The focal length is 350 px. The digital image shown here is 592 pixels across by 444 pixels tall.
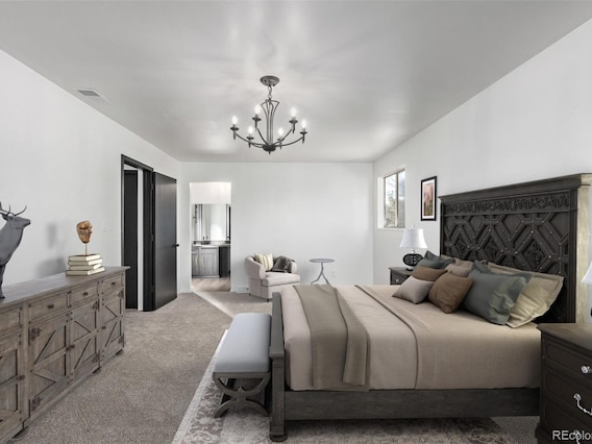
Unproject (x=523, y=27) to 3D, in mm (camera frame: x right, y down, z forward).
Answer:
(1472, -1258, 2296)

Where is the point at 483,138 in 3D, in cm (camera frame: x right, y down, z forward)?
(181, -81, 343)

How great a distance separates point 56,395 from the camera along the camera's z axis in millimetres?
2532

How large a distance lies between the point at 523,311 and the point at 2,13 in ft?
12.7

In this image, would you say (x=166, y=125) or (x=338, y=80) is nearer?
(x=338, y=80)

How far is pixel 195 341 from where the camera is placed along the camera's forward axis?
4028 mm

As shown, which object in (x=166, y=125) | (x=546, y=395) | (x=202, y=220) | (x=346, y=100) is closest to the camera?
(x=546, y=395)

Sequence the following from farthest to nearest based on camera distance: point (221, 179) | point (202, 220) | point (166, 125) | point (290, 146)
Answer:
1. point (202, 220)
2. point (221, 179)
3. point (290, 146)
4. point (166, 125)

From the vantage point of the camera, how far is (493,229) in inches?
130

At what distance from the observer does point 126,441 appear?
7.14ft

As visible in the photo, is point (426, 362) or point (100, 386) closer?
point (426, 362)

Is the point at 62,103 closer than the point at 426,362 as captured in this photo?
No

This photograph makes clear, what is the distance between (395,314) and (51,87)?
3.54 metres

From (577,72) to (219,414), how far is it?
3374mm

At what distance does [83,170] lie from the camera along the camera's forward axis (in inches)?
140

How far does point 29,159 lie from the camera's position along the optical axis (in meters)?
2.77

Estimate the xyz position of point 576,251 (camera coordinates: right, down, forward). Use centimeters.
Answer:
(185, 20, 235)

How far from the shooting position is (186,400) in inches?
106

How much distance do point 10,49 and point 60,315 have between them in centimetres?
197

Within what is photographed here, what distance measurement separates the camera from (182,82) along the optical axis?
3065 mm

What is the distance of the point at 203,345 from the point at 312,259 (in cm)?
350

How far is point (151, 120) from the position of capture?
164 inches

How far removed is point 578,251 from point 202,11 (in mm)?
2833
